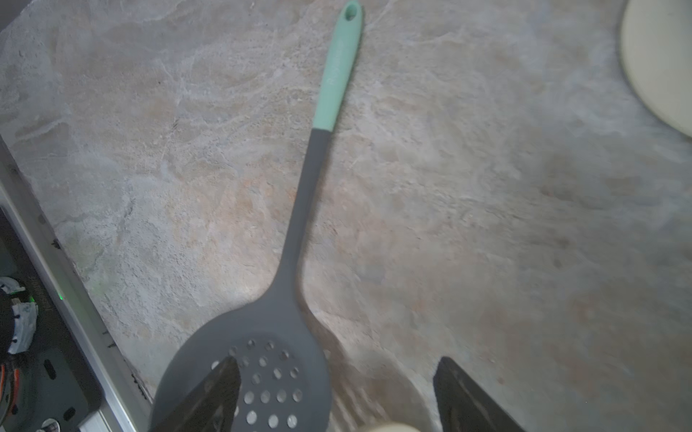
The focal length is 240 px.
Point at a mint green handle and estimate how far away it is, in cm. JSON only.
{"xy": [349, 23], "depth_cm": 19.5}
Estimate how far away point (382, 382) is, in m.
0.172
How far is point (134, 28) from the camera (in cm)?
23.0
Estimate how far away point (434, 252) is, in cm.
17.7
